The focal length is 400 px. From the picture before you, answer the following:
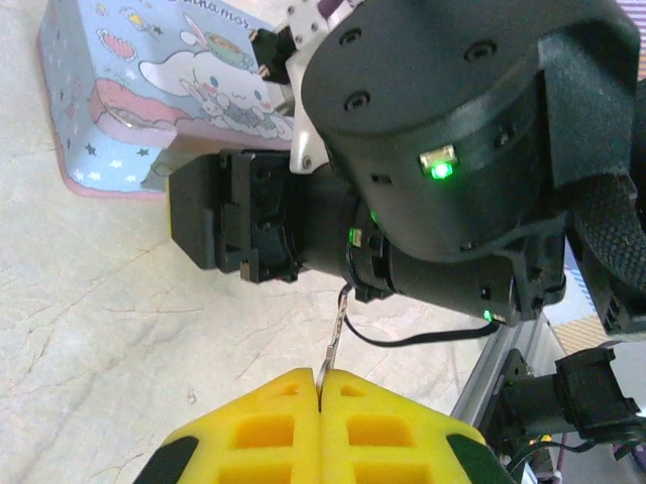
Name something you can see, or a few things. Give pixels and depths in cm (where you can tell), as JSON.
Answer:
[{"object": "tin", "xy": [152, 91], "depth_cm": 20.5}, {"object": "black cable", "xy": [414, 338]}, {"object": "thin silvery key", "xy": [336, 333]}]

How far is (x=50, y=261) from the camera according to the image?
0.208m

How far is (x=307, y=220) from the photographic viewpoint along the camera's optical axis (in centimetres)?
18.5

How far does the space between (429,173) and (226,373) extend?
0.206m

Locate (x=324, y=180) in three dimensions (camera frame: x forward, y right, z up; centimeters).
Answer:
(18.4, 0.3, 2.9)

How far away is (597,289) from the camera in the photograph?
5.24 inches

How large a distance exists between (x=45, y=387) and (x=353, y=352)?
0.726 feet

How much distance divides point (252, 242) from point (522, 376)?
1.634 ft

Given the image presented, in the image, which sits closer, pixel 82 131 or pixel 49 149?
pixel 82 131

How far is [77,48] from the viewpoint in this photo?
0.658ft

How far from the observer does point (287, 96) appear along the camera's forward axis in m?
0.192

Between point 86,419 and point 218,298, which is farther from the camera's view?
point 218,298

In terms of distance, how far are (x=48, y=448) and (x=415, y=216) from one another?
0.625 feet

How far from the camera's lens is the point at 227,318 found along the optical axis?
10.50 inches

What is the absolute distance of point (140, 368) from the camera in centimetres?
21.6

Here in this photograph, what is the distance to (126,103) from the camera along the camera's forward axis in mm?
190

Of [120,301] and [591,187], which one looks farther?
[120,301]

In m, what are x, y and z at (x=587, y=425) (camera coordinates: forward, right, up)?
(0.388, 0.268, -0.180)
